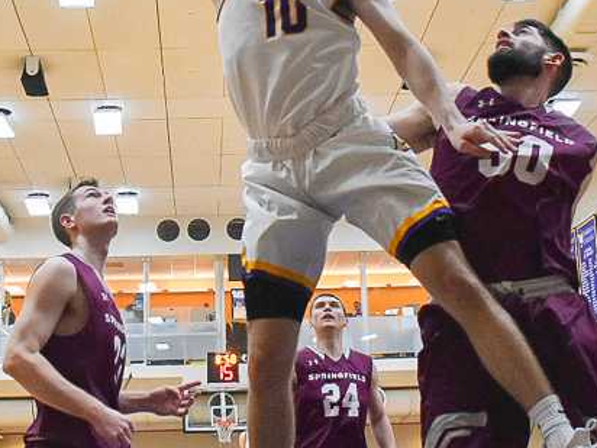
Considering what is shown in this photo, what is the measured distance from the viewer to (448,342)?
2.74 m

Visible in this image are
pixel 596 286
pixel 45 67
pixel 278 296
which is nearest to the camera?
pixel 278 296

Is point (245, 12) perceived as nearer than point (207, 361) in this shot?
Yes

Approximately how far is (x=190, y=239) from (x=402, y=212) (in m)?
21.7

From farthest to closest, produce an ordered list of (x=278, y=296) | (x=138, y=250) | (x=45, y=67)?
(x=138, y=250) → (x=45, y=67) → (x=278, y=296)

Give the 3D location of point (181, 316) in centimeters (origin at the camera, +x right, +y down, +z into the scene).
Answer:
(-230, 181, 2350)

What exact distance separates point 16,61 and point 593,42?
7.21m

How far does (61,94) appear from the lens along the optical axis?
16.1m

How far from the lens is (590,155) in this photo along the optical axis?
2.89 meters

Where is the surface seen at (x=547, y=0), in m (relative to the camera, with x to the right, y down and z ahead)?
(2.91, -2.61, 13.51)

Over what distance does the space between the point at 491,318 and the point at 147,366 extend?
20978mm

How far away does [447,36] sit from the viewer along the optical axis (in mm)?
14293

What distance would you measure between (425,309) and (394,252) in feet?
0.86

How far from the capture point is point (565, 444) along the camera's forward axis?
2381 mm

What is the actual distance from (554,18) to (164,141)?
706 cm

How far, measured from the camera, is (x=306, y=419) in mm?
6196

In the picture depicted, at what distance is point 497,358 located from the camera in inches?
97.1

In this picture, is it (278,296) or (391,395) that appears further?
(391,395)

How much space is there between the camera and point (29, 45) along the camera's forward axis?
14.2 metres

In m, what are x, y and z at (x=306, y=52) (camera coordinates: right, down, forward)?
(0.02, -0.41, 2.78)

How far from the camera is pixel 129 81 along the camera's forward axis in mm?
15736

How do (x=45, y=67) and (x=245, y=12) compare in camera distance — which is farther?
(x=45, y=67)

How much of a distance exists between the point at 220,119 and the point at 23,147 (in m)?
3.26
